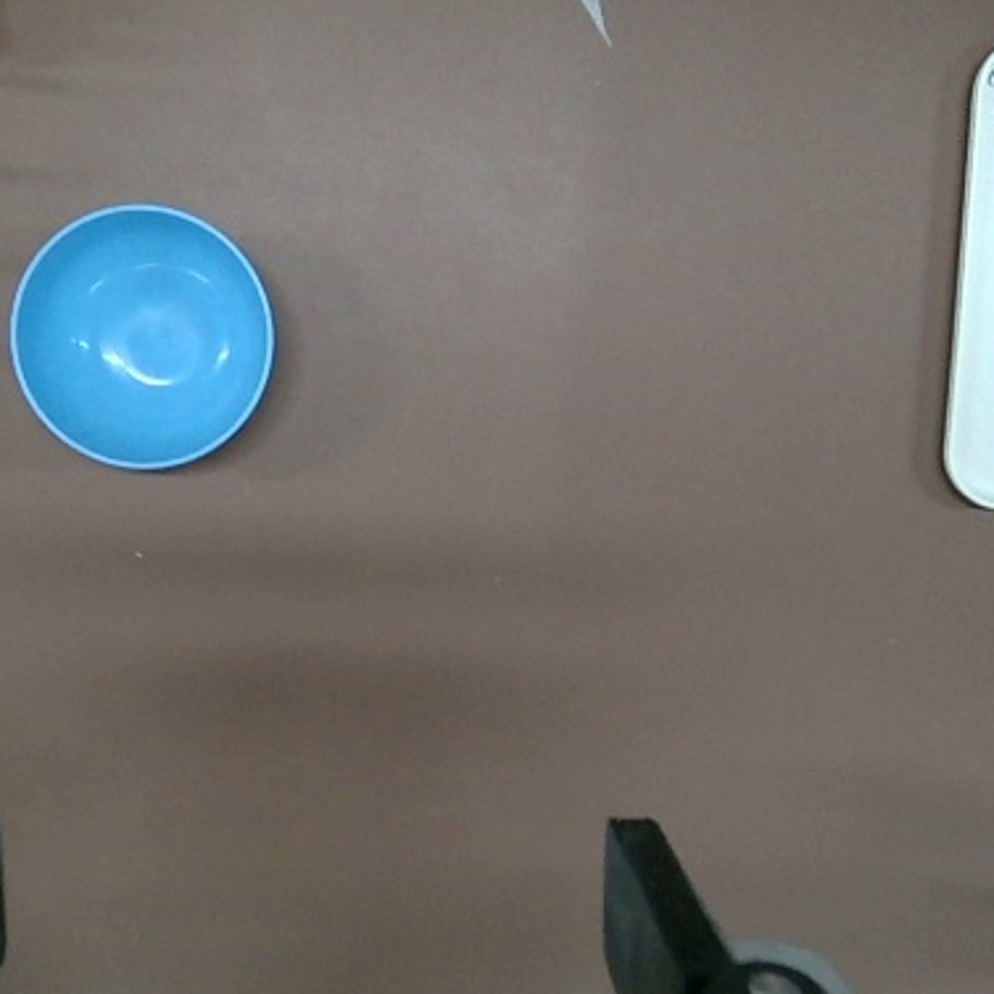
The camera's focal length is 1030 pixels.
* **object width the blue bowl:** 13.8 centimeters
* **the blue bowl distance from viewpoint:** 56.0 centimeters
